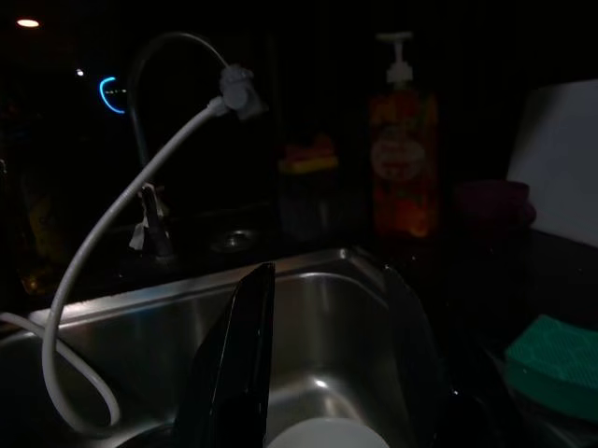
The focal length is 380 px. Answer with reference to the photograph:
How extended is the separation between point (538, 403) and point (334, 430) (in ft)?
0.88

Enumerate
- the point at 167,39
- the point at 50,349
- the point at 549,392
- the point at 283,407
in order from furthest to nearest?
the point at 283,407 > the point at 167,39 > the point at 50,349 > the point at 549,392

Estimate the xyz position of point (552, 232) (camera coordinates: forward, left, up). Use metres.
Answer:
(0.468, -0.325, -0.017)

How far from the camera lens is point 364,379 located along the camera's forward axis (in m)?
0.46

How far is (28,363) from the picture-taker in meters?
0.43

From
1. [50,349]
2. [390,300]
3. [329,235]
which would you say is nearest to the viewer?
[390,300]

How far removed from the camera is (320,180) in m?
0.53

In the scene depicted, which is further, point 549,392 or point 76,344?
point 76,344

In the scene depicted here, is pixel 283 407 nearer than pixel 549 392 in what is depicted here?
No

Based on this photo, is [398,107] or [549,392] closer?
[549,392]

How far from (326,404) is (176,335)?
0.21 meters

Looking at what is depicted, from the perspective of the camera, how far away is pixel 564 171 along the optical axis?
0.46m

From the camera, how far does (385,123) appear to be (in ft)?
1.57

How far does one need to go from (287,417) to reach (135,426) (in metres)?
0.18

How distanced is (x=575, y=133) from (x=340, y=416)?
1.488ft

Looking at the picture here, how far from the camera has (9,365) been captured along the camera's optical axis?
422 millimetres

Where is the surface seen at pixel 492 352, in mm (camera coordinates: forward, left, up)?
(284, -151, -102)

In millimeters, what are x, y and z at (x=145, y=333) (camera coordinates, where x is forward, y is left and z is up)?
(463, 188, -143)

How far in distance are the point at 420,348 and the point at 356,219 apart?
1.604ft

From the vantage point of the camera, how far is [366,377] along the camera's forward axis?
0.46 metres

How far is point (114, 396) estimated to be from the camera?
45.6 cm

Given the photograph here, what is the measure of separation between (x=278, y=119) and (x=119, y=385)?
0.43m

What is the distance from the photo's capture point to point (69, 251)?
0.50 metres
